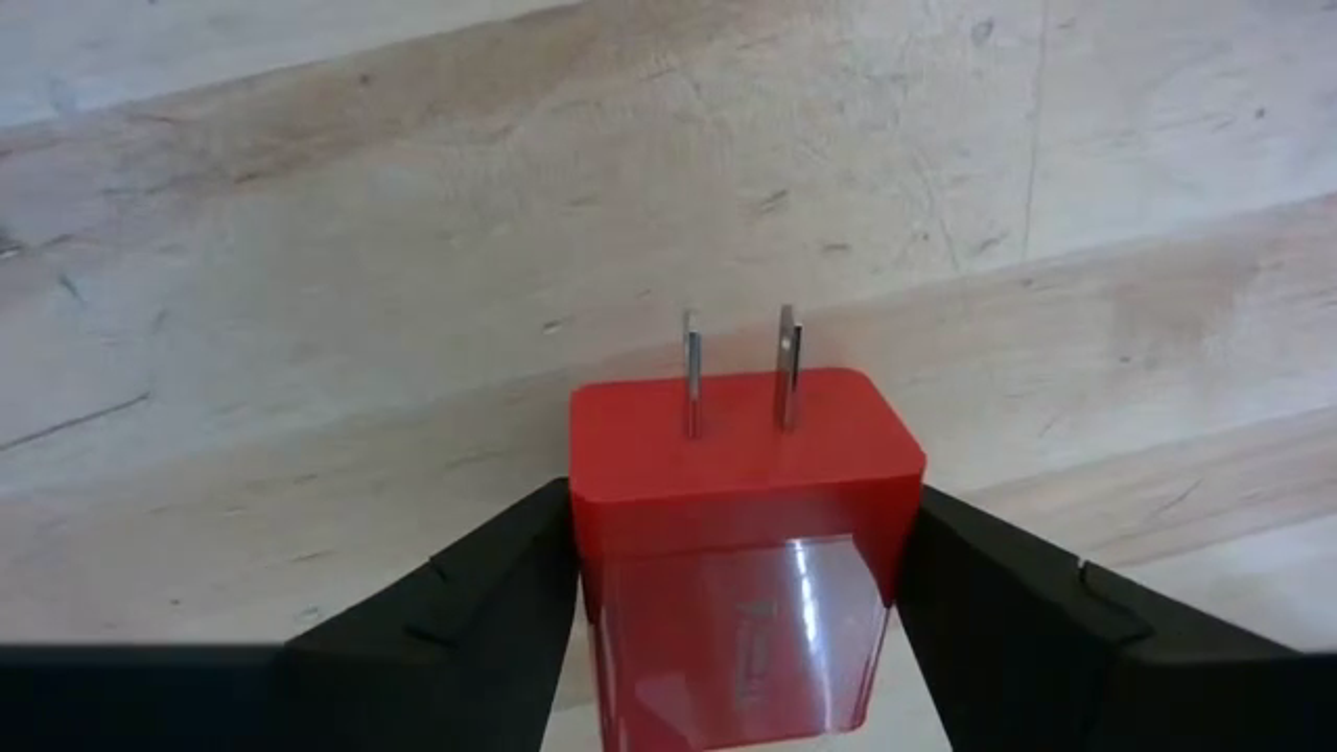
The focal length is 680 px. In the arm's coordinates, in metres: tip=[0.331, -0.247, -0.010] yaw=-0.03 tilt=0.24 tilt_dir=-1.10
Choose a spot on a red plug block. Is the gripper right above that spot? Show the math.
Red plug block: pixel (748, 471)
Going straight down, the gripper lands at: (737, 501)
Error right in the picture ~ -0.003 m
Error up in the picture ~ 0.021 m
Picture right, in the arm's axes = (cos(yaw), sin(yaw)) = (cos(-0.03), sin(-0.03)) = (1.000, -0.030)
Picture up, in the arm's axes = (-sin(yaw), cos(yaw)) = (0.030, 1.000)
Move = error right * picture right + error up * picture up = -0.003 * (1.000, -0.030) + 0.021 * (0.030, 1.000) = (-0.002, 0.021) m
New position = tip + move = (0.331, -0.247) + (-0.002, 0.021) = (0.329, -0.226) m
Distance to move = sqrt((-0.002)**2 + 0.021**2) = 0.021 m
Lined up (within 0.02 m)? 0.021 >= 0.02, so no
